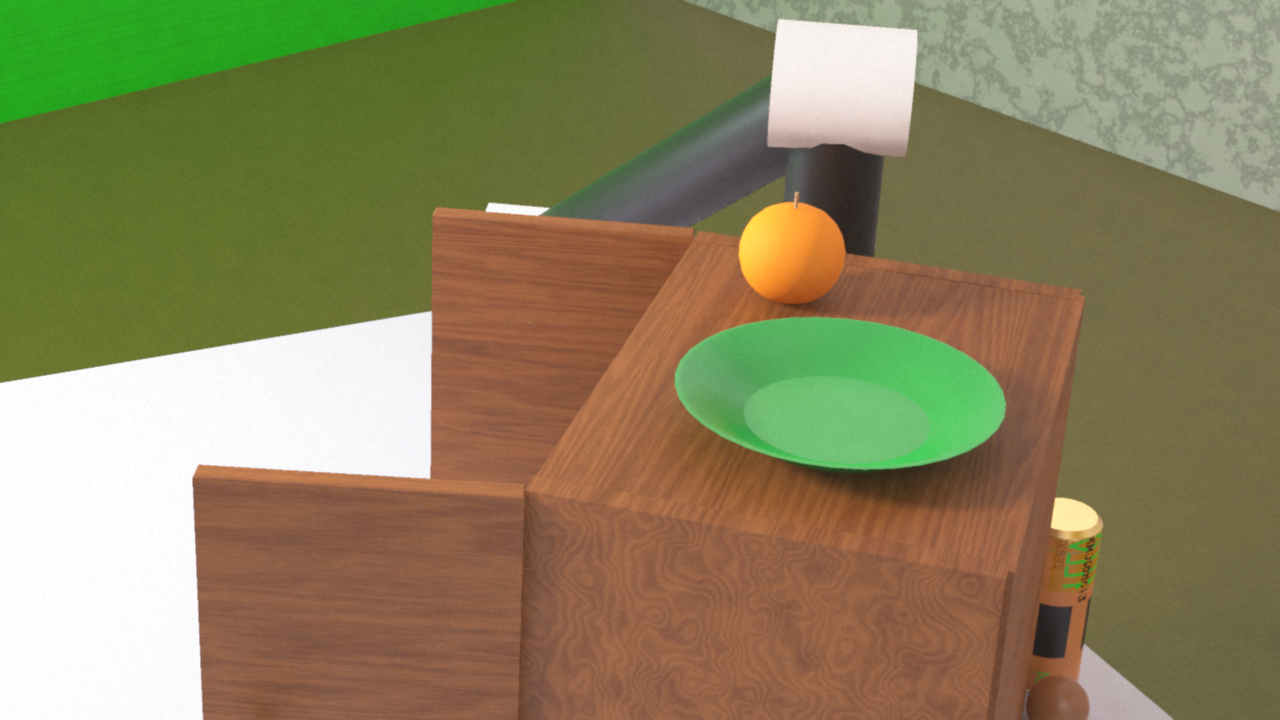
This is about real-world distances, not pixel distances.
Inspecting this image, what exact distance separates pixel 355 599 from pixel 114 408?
757 mm

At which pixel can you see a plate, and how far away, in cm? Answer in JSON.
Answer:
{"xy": [840, 393], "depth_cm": 130.5}

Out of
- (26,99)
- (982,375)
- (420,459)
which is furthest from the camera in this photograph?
(26,99)

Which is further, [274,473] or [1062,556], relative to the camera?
[1062,556]

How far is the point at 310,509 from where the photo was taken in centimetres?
119.9

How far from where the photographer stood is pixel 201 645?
4.068 ft

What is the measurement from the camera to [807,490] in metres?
1.21

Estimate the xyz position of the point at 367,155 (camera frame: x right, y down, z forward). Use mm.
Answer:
(-524, -393, 4401)

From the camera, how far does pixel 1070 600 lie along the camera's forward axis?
1.57m

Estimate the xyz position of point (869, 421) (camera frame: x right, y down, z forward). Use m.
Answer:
(0.128, 0.034, 1.276)

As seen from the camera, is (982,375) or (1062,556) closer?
(982,375)

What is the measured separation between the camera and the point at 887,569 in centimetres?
115.6

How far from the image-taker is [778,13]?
16.958 feet

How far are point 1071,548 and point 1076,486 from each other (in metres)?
1.85

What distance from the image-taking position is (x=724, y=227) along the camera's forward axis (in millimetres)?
4170

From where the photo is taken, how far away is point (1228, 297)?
13.123 feet

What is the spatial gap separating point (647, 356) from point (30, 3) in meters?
3.35

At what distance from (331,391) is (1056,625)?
0.69 meters
